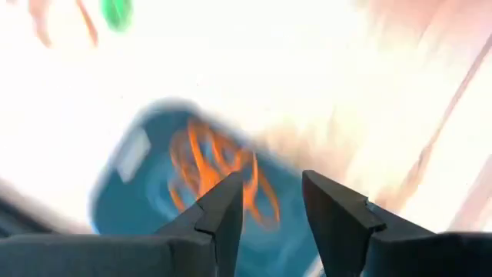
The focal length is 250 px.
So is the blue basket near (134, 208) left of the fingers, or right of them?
Left
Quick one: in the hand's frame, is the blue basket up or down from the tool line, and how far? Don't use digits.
Seven centimetres down
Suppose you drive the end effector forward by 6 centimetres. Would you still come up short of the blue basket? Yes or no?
Yes
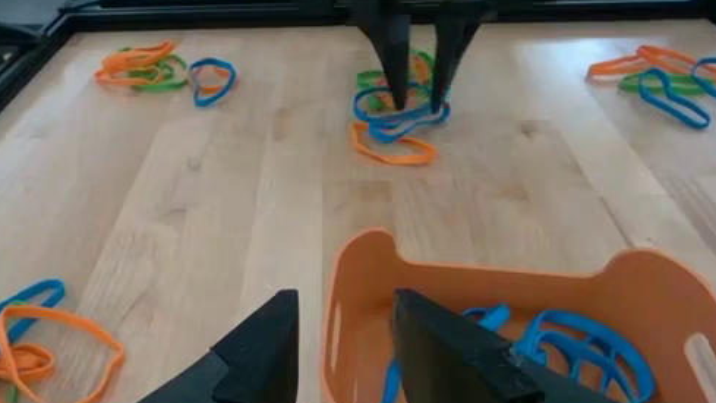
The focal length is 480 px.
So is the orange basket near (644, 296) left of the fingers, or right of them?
Right
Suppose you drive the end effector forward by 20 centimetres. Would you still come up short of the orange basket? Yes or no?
No
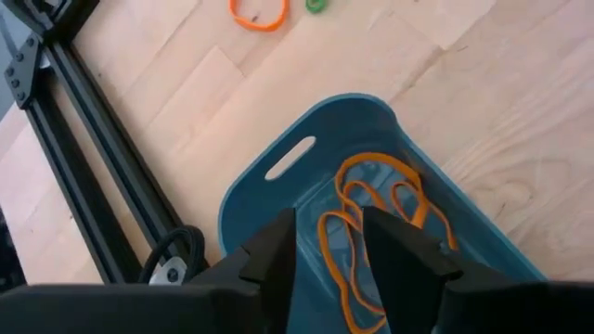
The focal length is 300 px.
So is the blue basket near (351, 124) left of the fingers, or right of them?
Right
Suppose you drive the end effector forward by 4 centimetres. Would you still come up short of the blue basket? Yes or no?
Yes
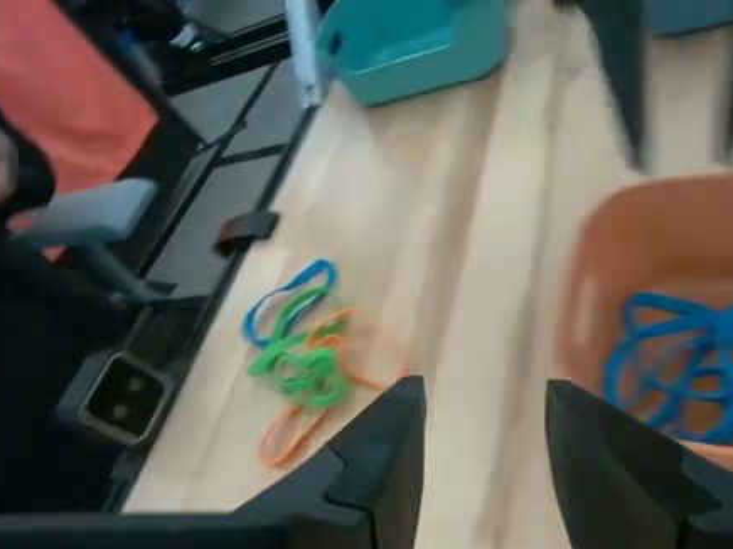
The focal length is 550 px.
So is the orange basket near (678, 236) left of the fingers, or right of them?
Right
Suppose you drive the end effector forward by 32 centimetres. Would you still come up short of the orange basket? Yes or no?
No
